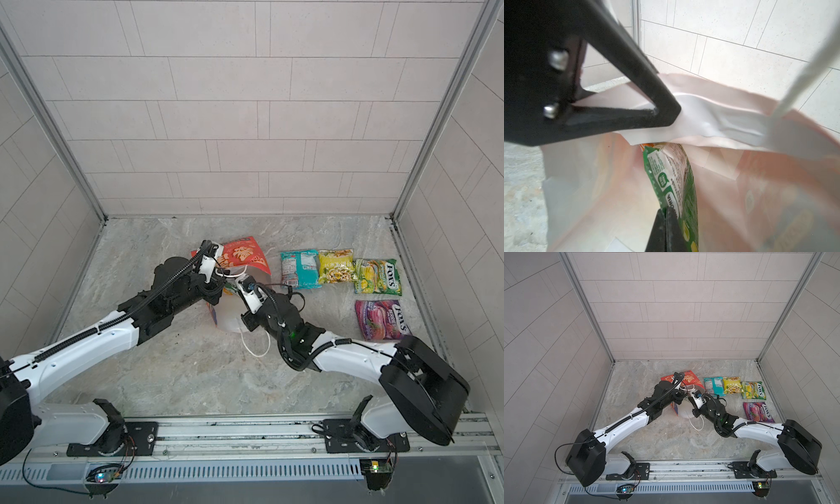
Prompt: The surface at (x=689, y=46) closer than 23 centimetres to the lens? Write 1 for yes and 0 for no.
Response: 0

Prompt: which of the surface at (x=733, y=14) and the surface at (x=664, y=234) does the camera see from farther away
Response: surface at (x=733, y=14)

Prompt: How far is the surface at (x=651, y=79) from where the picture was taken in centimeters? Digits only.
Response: 6.9

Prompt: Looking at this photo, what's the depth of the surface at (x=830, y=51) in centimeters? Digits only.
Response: 34.6

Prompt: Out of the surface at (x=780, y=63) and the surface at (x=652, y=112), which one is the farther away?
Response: surface at (x=780, y=63)

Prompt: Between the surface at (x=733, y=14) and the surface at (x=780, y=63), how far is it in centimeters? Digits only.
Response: 18.9

